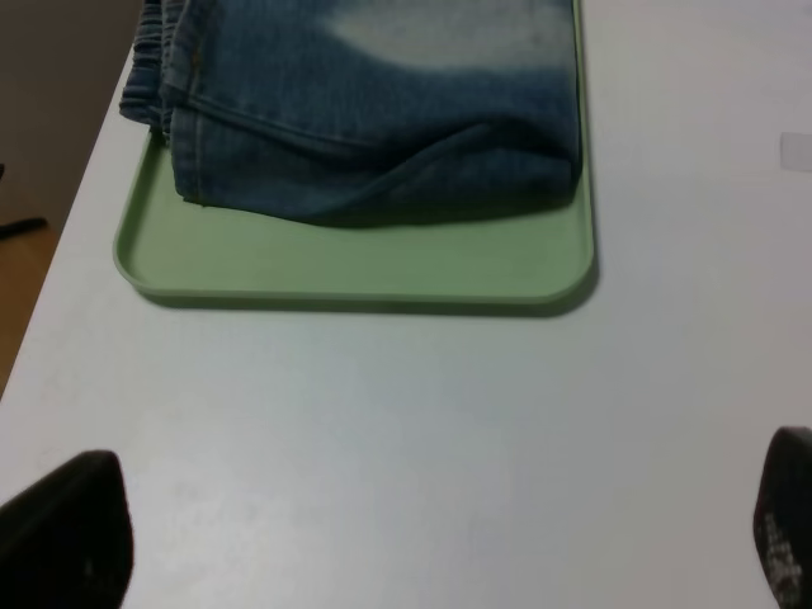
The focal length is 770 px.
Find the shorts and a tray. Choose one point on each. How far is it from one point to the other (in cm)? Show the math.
Shorts: at (382, 114), depth ≈ 40.0 cm
Tray: at (357, 272), depth ≈ 40.0 cm
Offset in the image plane ≈ 8.2 cm
Depth offset = 40.0 - 40.0 = 0.0 cm
Distance = sqrt(offset in the image plane^2 + depth offset^2) = sqrt(8.2^2 + 0.0^2) = 8.2 cm
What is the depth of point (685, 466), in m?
0.34
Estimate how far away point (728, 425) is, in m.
0.35
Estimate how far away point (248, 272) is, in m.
0.40
